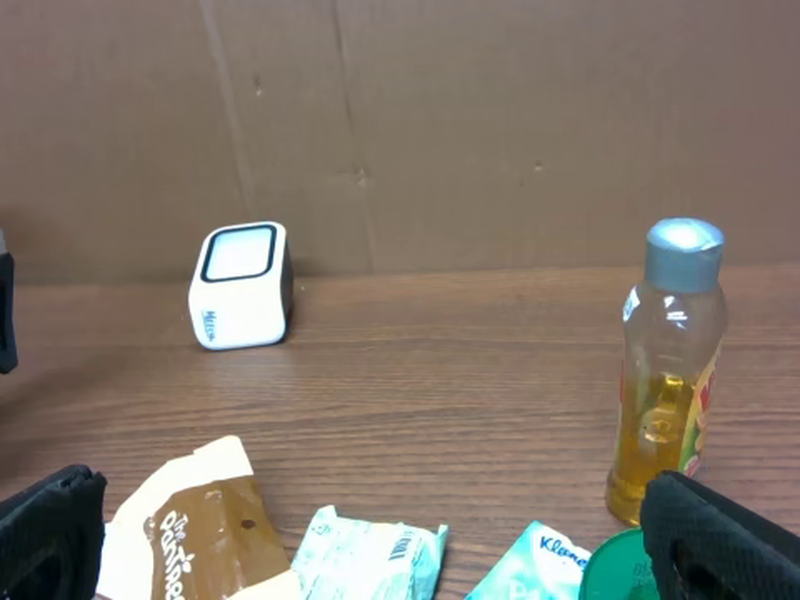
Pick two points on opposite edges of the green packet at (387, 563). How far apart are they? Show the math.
Real span ≈ 7.3 cm
Edges: (298, 548), (438, 573)
Apparent span = √((438 - 298)² + (573 - 548)²) = 142 px
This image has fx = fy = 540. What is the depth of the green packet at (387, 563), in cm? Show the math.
Depth = focal length × real span / apparent span = 540 × 7.3 / 142 = 27.8 cm
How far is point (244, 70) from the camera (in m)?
0.58
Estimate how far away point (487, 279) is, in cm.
60.0
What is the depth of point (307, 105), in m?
0.58
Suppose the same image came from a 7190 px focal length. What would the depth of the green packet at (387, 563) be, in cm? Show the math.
Depth = focal length × real span / apparent span = 7190 × 7.3 / 142 = 369.6 cm
